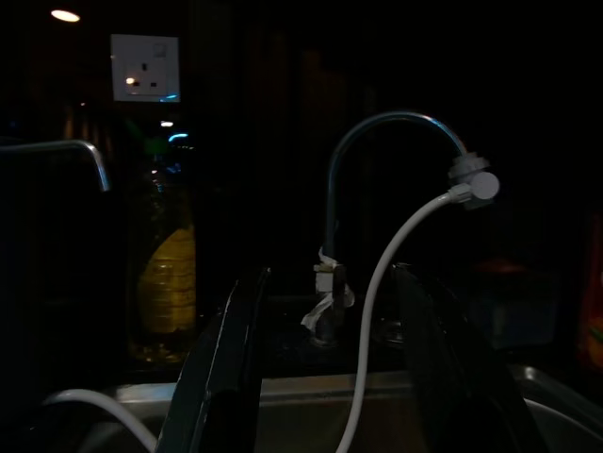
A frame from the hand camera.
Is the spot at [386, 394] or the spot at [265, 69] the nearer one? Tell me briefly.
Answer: The spot at [386, 394], it seems.
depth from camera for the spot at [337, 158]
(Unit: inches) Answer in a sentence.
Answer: It's roughly 17.7 inches from the lens.
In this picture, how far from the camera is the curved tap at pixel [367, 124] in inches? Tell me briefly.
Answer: Roughly 17.0 inches from the viewpoint.
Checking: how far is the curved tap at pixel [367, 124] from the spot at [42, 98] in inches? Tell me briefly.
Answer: Around 15.4 inches, point to point.
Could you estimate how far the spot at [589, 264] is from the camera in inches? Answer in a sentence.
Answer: It's about 17.3 inches away.
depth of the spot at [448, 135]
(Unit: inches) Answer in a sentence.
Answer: I'd estimate 15.8 inches.
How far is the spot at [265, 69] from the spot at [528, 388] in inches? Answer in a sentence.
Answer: I'd say 19.9 inches.
